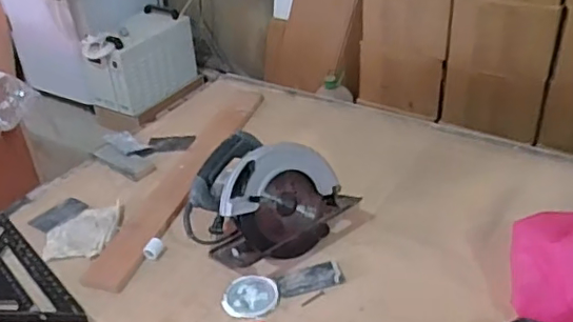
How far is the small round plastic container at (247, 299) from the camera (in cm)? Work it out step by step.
Opposite edges: (222, 297), (279, 297)
Actual size ≈ 10.0 cm
Size in pixels = 279 - 222 = 57 px
Focal length ≈ 610 px
Depth = focal length × actual size / size in pixels = 610 × 10.0 / 57 = 107.0 cm
